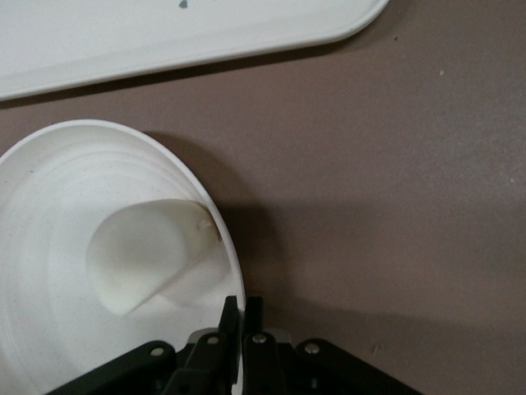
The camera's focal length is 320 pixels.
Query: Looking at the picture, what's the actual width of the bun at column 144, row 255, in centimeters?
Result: Just about 6.4 cm.
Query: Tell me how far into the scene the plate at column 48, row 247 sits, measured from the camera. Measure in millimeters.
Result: 204 mm from the camera.
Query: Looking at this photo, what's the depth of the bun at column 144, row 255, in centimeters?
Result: Depth: 15.6 cm.
